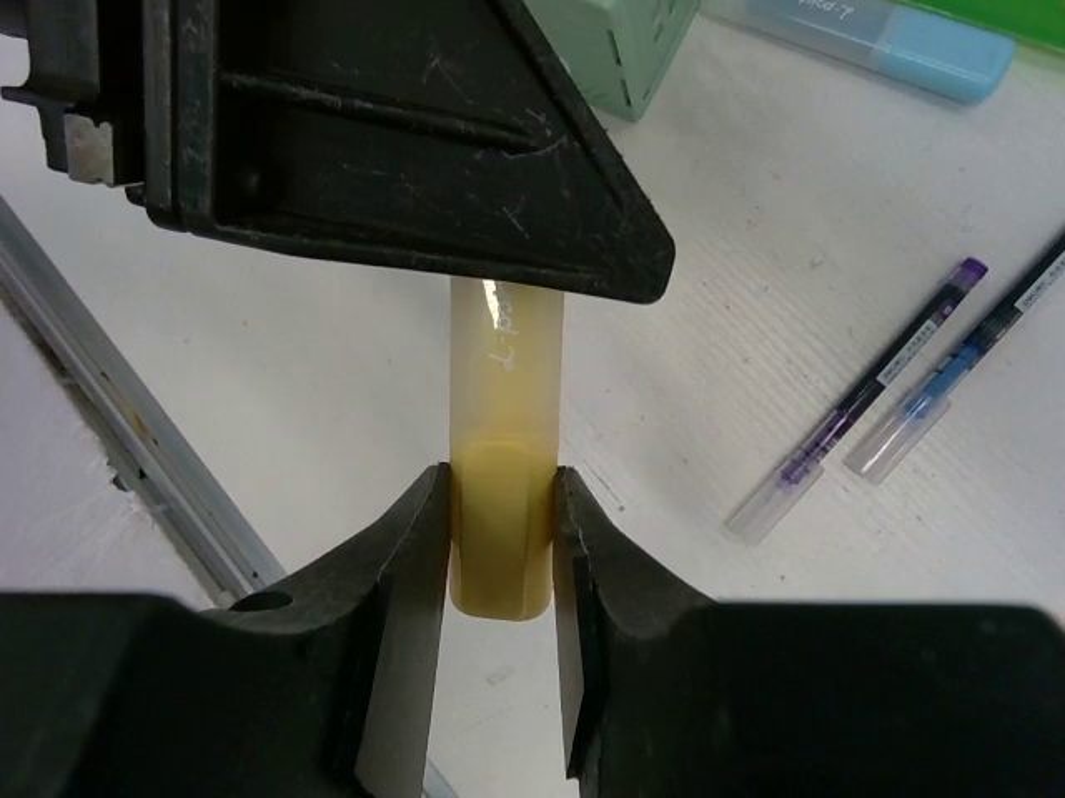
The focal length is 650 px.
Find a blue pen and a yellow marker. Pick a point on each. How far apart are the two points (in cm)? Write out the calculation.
Blue pen: pixel (957, 368), depth ≈ 25.0 cm
Yellow marker: pixel (500, 383), depth ≈ 12.9 cm
Difference across the image ≈ 17.1 cm
Depth difference = 25.0 − 12.9 = 12.1 cm
Distance = √(difference across the image² + depth difference²) = √(17.1² + 12.1²) = 20.9 cm
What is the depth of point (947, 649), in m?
0.032
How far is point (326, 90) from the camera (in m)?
0.103
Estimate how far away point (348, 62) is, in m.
0.104
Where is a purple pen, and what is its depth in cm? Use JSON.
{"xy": [857, 399], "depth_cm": 25.9}
